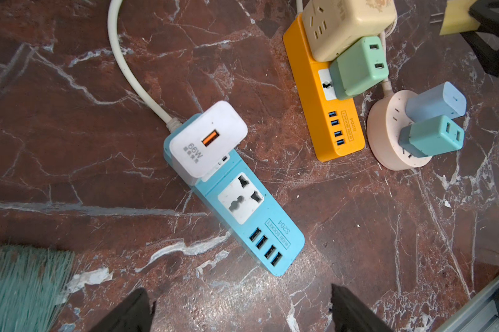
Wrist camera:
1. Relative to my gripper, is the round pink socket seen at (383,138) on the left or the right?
right
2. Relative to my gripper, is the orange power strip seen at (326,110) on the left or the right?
right
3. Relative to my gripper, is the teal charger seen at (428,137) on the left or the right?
right
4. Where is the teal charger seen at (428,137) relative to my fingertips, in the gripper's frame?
21.7 cm to the right / 2.4 cm up / 17.1 cm forward
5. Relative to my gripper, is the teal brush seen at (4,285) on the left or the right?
left
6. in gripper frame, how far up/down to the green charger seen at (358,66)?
9.1 cm up
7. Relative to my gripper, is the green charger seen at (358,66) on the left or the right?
right
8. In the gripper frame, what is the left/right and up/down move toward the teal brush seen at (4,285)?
16.9 cm to the left / 4.0 cm down
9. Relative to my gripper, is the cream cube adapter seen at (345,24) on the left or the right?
right
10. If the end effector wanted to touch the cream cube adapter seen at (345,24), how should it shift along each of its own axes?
9.4 cm to the right / 12.3 cm up / 16.2 cm forward
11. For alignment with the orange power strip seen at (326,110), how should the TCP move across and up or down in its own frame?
9.7 cm to the right / 5.1 cm up
